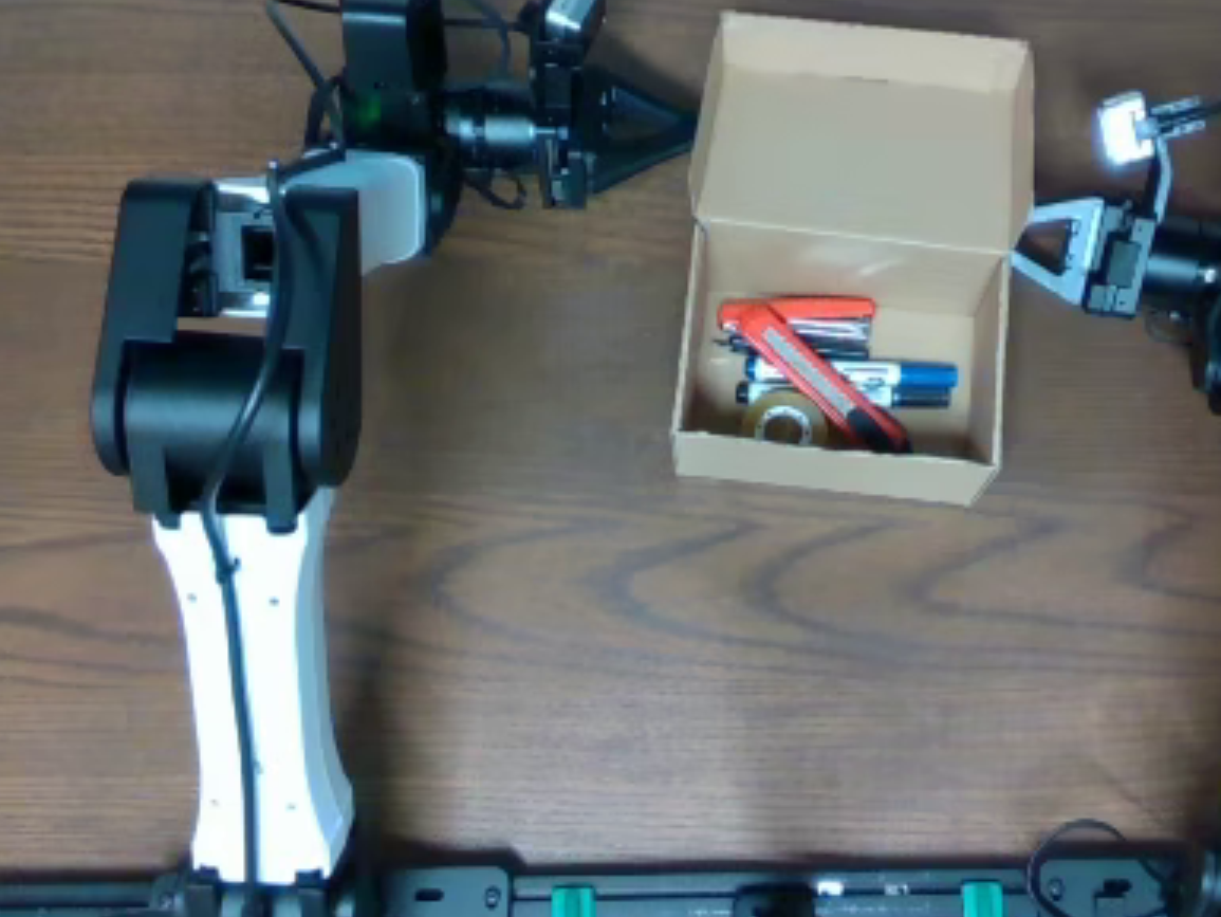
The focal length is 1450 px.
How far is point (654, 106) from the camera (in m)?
0.888
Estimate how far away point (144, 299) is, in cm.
58.2
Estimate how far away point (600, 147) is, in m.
0.864
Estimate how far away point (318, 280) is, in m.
0.585
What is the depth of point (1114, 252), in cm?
88.6
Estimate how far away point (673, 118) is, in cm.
89.1
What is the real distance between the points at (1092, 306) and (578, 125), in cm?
32.3
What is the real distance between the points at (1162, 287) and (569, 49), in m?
0.381
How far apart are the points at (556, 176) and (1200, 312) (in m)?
0.399
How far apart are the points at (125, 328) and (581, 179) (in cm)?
35.3
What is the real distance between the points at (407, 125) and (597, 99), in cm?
11.7
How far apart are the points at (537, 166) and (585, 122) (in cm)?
4.1
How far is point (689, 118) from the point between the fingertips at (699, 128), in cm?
0.9
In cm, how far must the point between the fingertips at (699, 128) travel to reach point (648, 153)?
3.8
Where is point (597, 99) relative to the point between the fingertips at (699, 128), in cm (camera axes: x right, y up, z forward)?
-6.1, 1.5, -1.7
